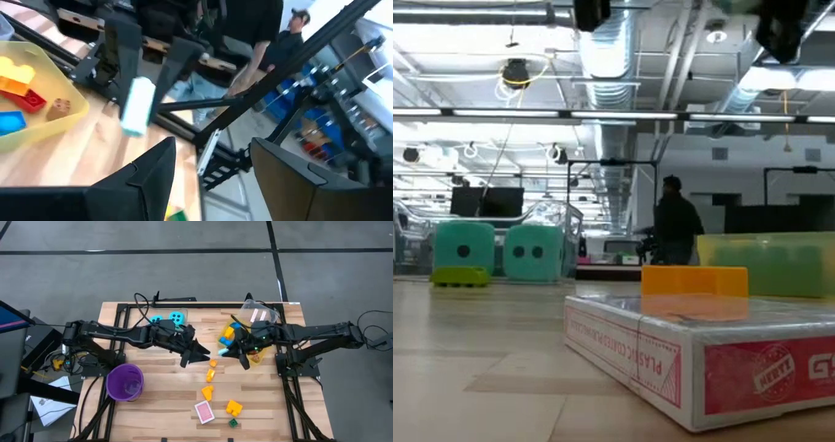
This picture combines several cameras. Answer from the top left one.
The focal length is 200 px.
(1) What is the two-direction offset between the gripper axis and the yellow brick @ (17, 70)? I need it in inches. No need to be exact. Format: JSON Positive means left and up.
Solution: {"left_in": 13, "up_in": 0}
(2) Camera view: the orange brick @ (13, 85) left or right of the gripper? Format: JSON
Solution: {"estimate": "left"}
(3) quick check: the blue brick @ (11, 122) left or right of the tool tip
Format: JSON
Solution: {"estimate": "left"}
